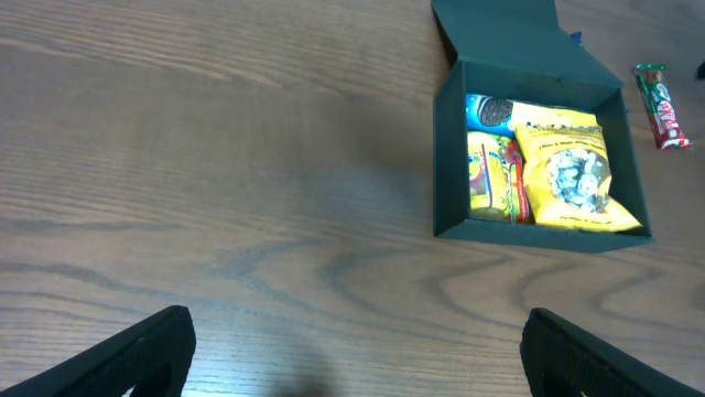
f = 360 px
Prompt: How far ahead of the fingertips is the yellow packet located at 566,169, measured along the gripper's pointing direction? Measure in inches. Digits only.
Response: 11.3

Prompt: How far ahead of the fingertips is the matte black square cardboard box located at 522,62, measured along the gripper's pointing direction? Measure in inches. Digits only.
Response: 14.4

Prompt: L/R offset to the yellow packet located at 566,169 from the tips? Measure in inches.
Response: right 8.9

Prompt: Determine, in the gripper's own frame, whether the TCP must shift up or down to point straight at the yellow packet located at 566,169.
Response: down

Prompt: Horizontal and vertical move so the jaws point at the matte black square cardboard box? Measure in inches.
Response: right 7.6; up 1.3

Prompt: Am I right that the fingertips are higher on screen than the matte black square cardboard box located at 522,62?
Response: no

